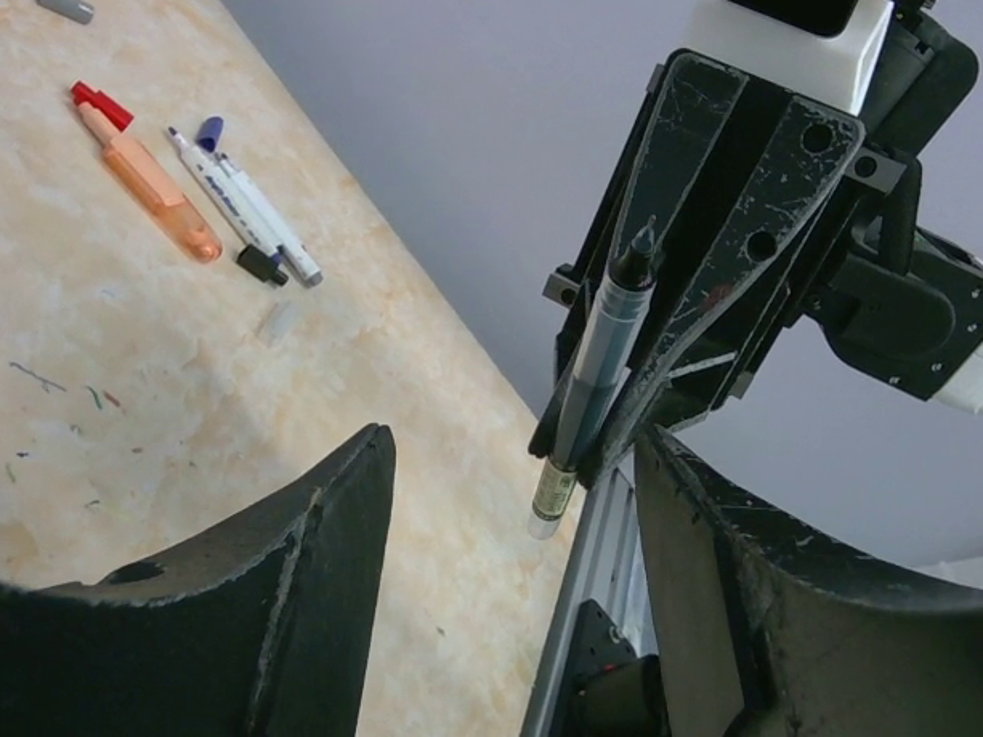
### Trimming one side off the image so that the purple cap seen at (209,132) stays in, which side goes, the right or left?
Right

### For someone behind the camera facing the same way, is the purple cap seen at (209,132) on their right-hand side?
No

